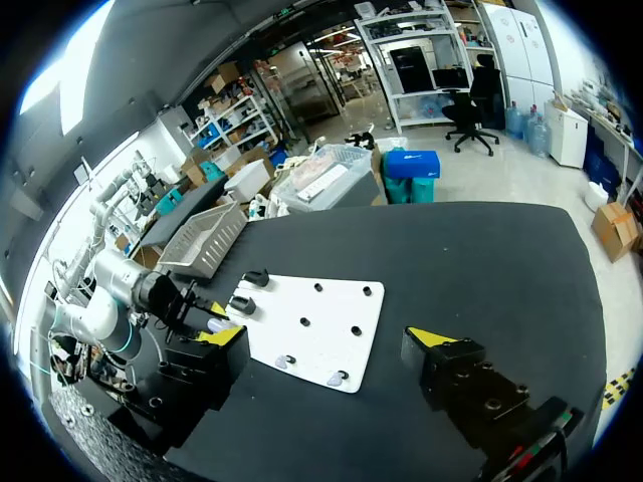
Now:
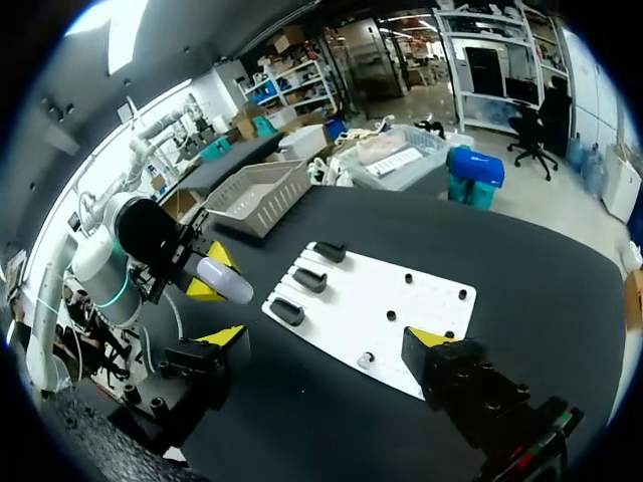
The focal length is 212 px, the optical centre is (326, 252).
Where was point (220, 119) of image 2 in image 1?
[170, 169]
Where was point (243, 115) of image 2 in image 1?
[191, 162]
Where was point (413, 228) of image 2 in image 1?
[325, 241]
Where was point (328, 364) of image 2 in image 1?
[265, 371]
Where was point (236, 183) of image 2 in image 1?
[186, 233]
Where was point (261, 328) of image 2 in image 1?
hidden
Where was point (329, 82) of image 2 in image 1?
[266, 115]
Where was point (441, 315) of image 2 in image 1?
[350, 313]
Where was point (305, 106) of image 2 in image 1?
[249, 143]
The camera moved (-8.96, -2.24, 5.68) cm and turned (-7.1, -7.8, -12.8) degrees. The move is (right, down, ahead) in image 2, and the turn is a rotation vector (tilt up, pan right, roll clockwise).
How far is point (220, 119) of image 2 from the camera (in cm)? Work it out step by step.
In image 1: (170, 169)
Lens distortion: too large to triangulate
Estimated depth ≈ 333.8 cm
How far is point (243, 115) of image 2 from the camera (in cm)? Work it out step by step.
In image 1: (191, 162)
Lens distortion: too large to triangulate
Estimated depth ≈ 277.4 cm
